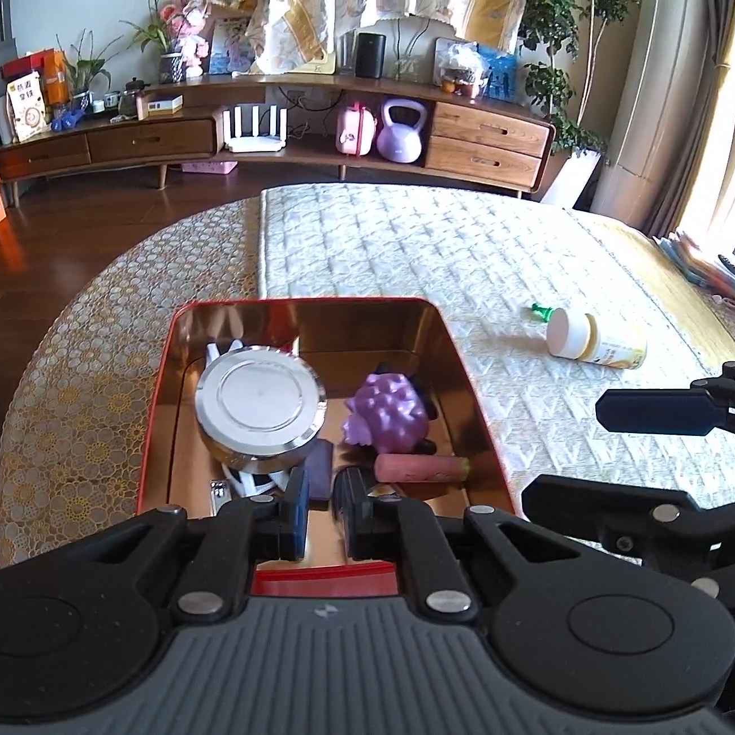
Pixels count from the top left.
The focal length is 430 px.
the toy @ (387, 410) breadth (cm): 4.6
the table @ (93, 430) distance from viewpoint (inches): 11.0
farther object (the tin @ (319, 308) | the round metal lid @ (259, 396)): tin
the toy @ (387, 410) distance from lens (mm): 238
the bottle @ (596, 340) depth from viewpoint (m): 0.322
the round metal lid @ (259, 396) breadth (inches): 2.9
